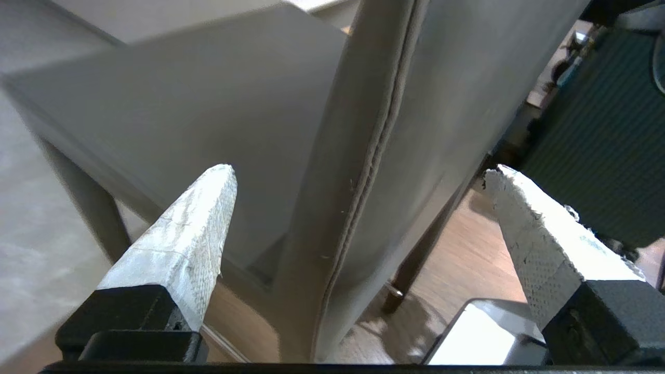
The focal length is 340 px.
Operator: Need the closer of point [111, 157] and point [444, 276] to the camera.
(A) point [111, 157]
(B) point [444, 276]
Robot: A
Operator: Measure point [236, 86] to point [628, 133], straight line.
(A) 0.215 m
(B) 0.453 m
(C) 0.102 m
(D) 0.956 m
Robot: D
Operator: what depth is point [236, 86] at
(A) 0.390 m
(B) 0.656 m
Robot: A
